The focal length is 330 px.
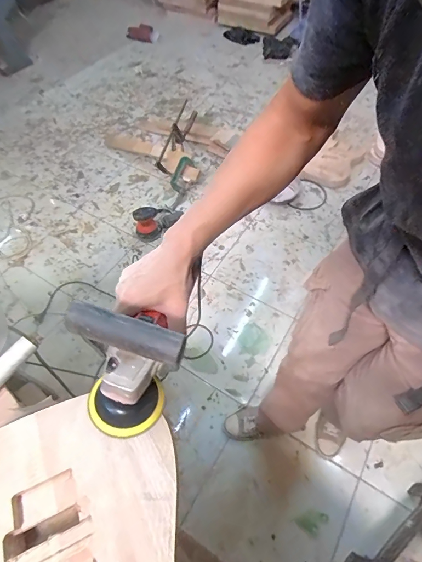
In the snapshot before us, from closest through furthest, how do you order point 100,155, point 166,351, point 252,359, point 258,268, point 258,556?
point 166,351 → point 258,556 → point 252,359 → point 258,268 → point 100,155

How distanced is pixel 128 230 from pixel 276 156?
4.191 feet

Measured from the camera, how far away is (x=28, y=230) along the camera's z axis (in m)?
1.52

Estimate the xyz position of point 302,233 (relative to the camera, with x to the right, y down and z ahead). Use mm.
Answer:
(421, -219, 1527)

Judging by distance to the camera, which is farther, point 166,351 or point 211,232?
point 211,232

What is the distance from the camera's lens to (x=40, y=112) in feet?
6.48

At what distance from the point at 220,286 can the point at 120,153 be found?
39.13 inches

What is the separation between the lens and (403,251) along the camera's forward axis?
400 mm

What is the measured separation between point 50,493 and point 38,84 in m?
2.42

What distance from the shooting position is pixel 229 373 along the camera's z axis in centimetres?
119.6

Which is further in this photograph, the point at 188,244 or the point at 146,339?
the point at 188,244

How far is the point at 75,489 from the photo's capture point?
389mm

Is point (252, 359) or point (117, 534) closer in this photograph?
point (117, 534)

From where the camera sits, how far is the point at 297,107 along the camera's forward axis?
37.9cm

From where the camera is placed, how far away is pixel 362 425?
2.127 feet

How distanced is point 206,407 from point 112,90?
2154 mm

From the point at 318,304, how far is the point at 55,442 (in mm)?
483

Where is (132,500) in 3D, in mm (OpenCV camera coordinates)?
(-88, 247, 372)

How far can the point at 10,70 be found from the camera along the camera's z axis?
87.89 inches

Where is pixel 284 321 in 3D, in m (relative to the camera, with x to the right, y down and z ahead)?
(0.285, 0.159, 1.291)

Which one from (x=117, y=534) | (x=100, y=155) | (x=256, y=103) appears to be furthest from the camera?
(x=256, y=103)

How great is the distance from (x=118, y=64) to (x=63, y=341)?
83.74 inches

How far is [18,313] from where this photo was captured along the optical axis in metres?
1.29
